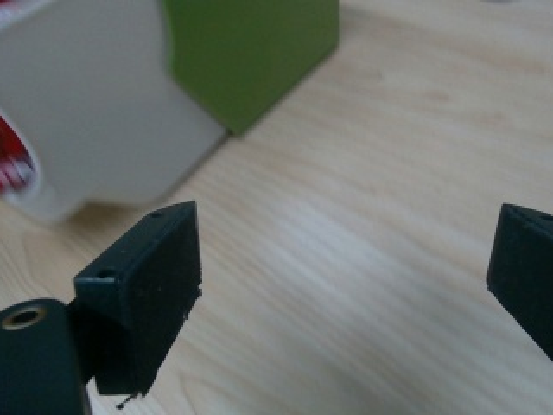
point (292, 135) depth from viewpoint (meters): 0.24
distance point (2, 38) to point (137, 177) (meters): 0.08
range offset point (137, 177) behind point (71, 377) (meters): 0.14
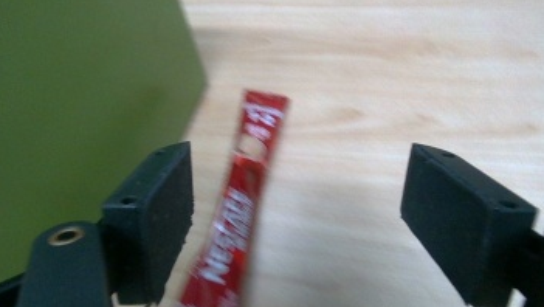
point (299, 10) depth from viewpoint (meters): 0.26
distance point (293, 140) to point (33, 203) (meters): 0.12
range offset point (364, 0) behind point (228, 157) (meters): 0.07
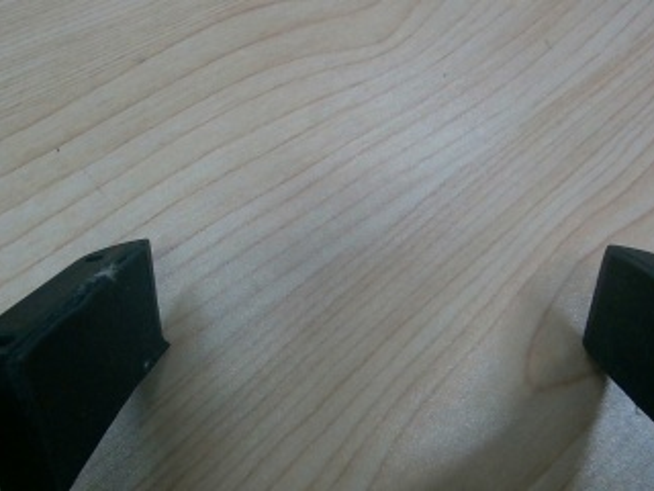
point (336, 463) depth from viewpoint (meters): 0.09
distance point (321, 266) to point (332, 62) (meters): 0.07
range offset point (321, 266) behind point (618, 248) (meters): 0.03
